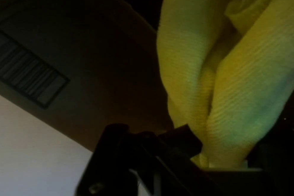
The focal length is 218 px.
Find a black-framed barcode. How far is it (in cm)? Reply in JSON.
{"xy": [22, 71], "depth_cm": 21.3}
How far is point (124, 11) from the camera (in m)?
0.312
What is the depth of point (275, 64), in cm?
9.8
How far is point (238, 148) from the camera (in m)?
0.107
